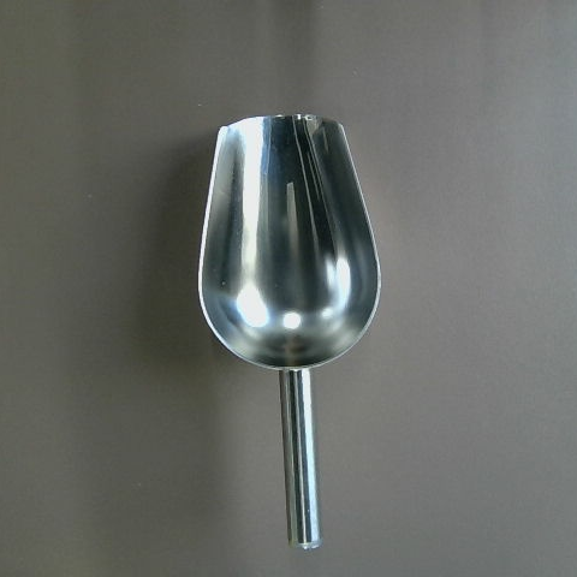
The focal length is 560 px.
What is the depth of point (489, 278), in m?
0.336
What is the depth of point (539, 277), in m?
0.337
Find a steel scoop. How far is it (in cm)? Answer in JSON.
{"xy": [284, 156], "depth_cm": 29.2}
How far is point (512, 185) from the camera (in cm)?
33.2
